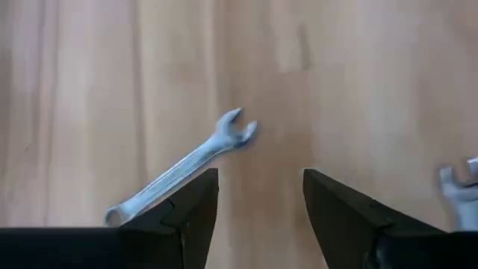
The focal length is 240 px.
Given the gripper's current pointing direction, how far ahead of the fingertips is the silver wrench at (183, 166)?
3.4cm more.

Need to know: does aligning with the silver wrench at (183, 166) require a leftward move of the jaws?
Yep.

